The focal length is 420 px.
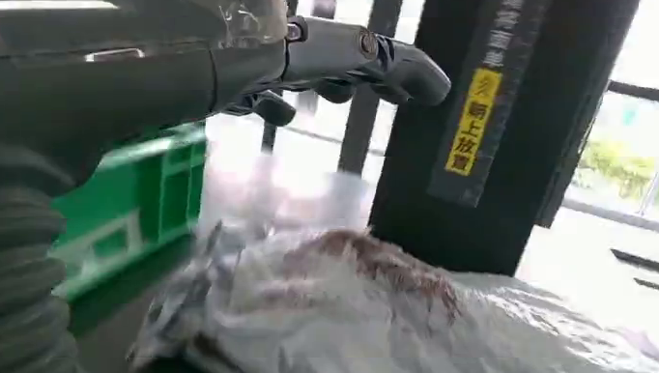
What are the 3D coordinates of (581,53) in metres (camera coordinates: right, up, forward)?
(0.191, 0.101, 0.305)

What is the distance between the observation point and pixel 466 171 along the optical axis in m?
0.356

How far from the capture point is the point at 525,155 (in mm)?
337

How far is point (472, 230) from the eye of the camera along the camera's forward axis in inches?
14.46

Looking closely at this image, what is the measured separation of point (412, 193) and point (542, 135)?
11.9 cm

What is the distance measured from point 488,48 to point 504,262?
7.30 inches

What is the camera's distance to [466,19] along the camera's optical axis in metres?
0.324

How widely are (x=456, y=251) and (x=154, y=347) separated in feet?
0.854

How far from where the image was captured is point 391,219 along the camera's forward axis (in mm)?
390

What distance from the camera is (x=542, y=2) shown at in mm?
303

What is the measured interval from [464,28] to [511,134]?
0.094 metres

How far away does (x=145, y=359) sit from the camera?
0.755ft

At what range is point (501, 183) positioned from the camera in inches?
13.70

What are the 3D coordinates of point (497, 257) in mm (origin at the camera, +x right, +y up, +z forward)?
(151, -64, 367)
